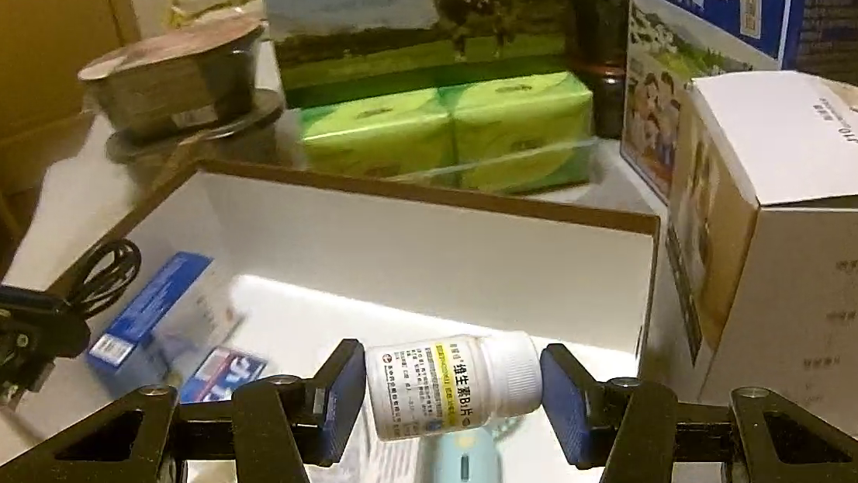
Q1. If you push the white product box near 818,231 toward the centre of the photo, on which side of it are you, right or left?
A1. Right.

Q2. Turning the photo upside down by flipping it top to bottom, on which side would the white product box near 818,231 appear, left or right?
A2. Right.

